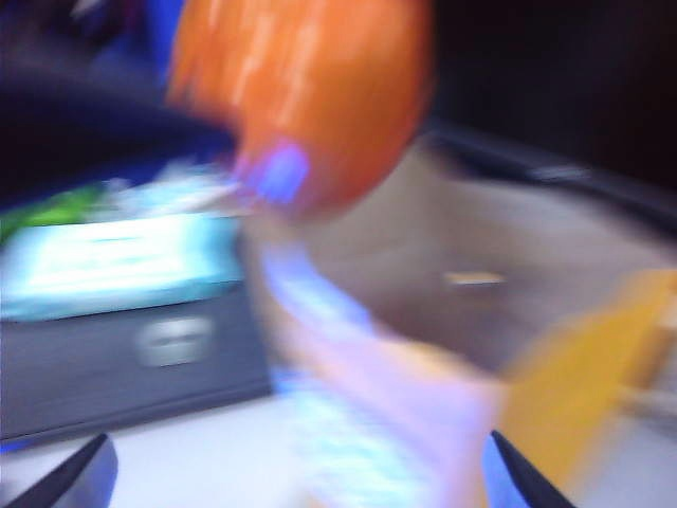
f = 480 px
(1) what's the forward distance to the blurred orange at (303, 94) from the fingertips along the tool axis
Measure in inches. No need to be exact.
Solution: 3
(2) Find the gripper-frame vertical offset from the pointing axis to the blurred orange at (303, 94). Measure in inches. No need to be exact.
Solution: 2 up
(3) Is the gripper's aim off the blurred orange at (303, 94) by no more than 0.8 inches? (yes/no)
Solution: No
